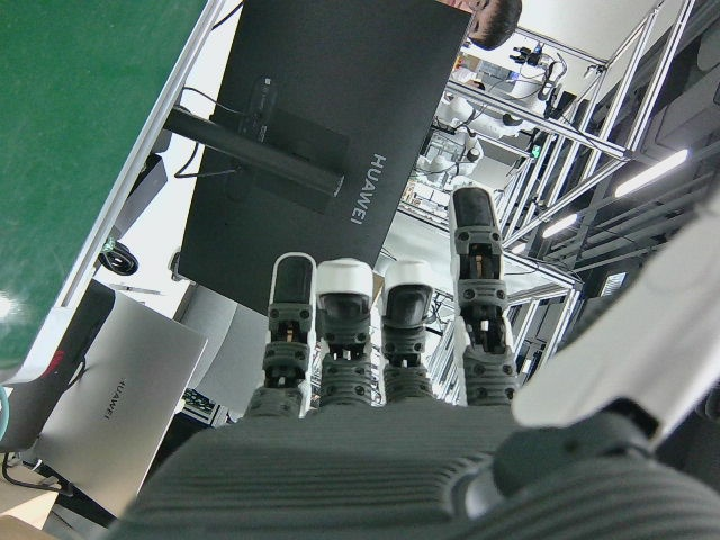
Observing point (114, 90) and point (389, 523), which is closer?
point (389, 523)

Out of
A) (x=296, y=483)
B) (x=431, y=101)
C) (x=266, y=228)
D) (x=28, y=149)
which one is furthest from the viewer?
(x=266, y=228)

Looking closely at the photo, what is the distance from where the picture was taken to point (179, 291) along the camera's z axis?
48.09 inches

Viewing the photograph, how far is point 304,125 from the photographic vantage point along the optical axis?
0.77 meters

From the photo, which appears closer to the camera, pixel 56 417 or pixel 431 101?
pixel 431 101

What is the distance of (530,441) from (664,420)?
0.02 meters

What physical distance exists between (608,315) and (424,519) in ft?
0.14

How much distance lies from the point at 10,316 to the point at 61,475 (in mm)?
752

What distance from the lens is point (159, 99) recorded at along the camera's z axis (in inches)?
12.75

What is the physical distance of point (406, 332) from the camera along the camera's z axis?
8.25 inches

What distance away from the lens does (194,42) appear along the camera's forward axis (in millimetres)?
335

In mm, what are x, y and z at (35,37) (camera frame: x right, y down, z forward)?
(-158, -114, 250)

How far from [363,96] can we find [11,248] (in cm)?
56.3

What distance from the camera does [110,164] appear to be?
30.4 cm

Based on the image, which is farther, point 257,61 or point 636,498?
point 257,61

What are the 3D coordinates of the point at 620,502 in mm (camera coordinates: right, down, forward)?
(32, 28, 64)

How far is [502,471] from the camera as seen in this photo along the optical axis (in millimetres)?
76

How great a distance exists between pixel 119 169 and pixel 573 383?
0.30 m

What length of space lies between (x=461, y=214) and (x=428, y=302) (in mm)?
37

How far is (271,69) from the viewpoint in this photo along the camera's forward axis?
76.0 centimetres

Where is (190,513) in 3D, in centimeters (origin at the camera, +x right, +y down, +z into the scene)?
(-2.7, 3.9, 8.4)

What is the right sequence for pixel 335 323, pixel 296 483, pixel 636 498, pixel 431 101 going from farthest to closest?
pixel 431 101
pixel 335 323
pixel 296 483
pixel 636 498

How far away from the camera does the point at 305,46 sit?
0.74 metres
